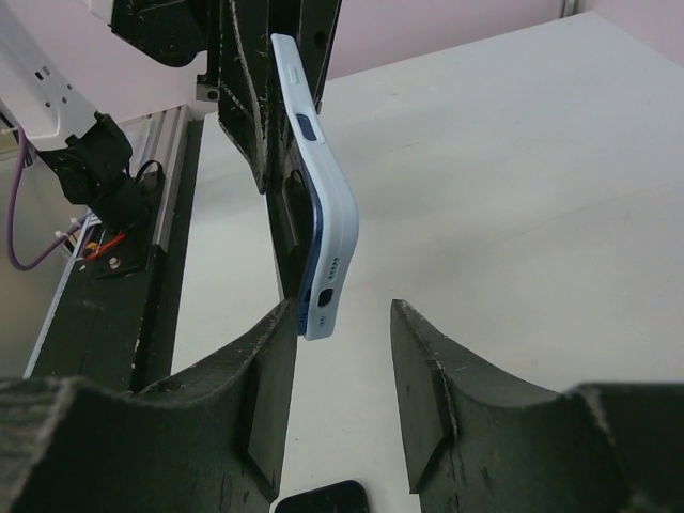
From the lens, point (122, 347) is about 43 centimetres away.
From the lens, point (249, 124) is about 23 centimetres away.
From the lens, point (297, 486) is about 32 centimetres away.
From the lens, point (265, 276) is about 47 centimetres away.
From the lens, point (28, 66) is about 40 centimetres away.
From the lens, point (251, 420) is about 8 centimetres away.
